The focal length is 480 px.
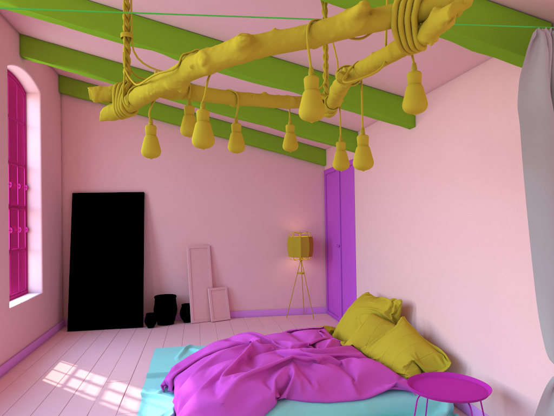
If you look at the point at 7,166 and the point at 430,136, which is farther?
the point at 7,166

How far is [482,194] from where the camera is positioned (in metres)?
3.88

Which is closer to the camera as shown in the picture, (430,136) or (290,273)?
(430,136)

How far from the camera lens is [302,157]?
334 inches

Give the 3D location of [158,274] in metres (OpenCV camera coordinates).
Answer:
(-2.02, 1.04, 8.18)

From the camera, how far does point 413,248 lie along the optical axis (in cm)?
515

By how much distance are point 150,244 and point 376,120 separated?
4357mm

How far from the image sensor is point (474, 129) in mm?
3975

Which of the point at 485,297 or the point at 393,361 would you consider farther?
the point at 393,361

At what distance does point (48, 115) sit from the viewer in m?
7.31

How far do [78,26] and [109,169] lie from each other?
3.82 m

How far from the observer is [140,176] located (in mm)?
8161

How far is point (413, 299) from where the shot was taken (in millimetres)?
5150

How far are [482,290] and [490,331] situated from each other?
0.32 meters

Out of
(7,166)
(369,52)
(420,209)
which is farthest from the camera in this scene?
(7,166)

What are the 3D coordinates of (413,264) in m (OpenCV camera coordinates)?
(1.46, 0.54, 5.14)

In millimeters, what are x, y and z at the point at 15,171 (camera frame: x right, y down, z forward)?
(-3546, -563, 6505)

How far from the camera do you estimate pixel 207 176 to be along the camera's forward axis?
27.4ft

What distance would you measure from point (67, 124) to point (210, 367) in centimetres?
534

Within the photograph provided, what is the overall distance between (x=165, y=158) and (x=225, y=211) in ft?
4.47

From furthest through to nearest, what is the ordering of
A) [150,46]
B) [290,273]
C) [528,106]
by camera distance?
[290,273] → [150,46] → [528,106]

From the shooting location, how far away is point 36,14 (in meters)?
4.47

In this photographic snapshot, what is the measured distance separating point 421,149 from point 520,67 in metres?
1.76
